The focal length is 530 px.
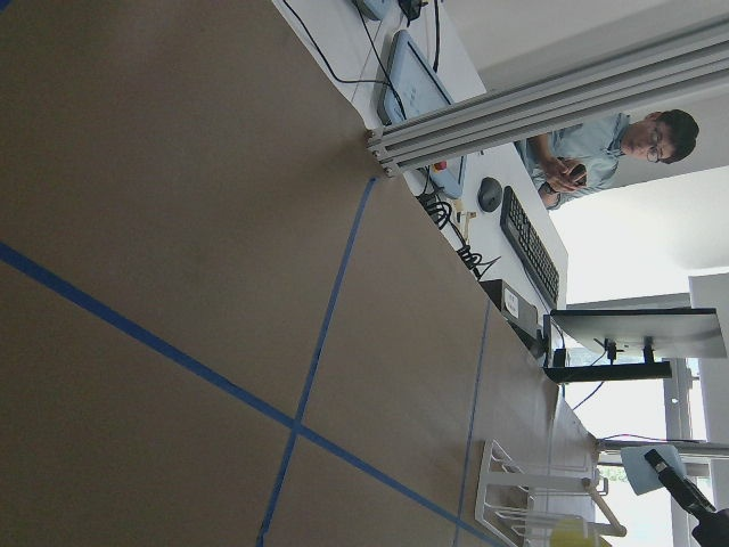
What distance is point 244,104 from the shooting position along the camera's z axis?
537 mm

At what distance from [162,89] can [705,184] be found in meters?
2.363

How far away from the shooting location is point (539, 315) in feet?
5.057

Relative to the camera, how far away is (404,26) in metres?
1.072

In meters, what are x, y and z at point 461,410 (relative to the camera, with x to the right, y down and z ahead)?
(0.155, 0.215, 0.847)

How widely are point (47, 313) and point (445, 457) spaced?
59.2cm

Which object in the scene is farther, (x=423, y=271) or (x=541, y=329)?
(x=541, y=329)

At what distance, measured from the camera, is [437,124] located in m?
0.647

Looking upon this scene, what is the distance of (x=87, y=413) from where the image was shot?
373 millimetres

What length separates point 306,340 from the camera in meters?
0.569

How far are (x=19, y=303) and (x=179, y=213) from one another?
0.148 m

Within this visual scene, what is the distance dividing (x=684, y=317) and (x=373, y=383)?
745 millimetres

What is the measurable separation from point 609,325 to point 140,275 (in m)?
1.055

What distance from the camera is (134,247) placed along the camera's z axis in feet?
1.376

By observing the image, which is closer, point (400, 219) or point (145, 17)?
point (145, 17)

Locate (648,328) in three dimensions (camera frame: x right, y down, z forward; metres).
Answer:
(0.623, 0.115, 1.162)

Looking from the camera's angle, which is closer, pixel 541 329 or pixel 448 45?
pixel 448 45

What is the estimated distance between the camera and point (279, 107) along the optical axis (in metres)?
0.580

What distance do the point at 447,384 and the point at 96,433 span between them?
21.45 inches

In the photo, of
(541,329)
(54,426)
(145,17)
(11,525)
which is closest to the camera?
(11,525)

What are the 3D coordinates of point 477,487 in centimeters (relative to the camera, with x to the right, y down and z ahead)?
(18.3, 34.1, 85.7)

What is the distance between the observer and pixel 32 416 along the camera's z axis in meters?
0.344

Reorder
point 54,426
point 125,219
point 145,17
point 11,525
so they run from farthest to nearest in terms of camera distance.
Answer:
point 145,17
point 125,219
point 54,426
point 11,525
